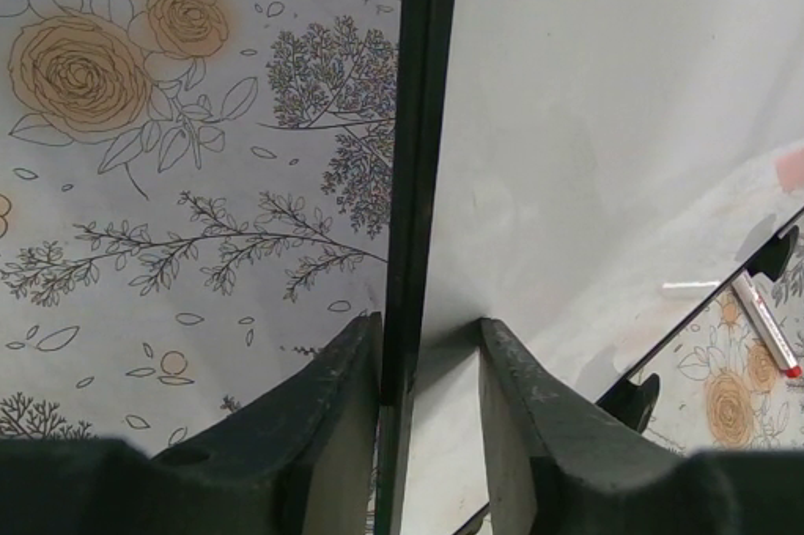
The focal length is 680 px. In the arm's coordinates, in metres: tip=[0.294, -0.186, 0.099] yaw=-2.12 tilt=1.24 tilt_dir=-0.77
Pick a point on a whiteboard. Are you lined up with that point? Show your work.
Whiteboard: at (700, 3)
Where the gripper would land if lowered straight down: (427, 332)
Gap right in the picture ≈ 0.041 m
Gap up in the picture ≈ 0.073 m
Picture right, in the arm's axes = (cos(yaw), sin(yaw)) = (cos(-2.12), sin(-2.12)) = (-0.522, -0.853)
Picture up, in the arm's axes = (-sin(yaw), cos(yaw)) = (0.853, -0.522)
Move = gap right · picture right + gap up · picture up = 0.041 · (-0.522, -0.853) + 0.073 · (0.853, -0.522) = (0.041, -0.073) m
Target = tip + move = (0.294, -0.186) + (0.041, -0.073) = (0.335, -0.259) m
Length of the move = √(0.041² + (-0.073)²) = 0.084 m
Lined up (within 0.02 m)? 0.084 ≥ 0.02, so no
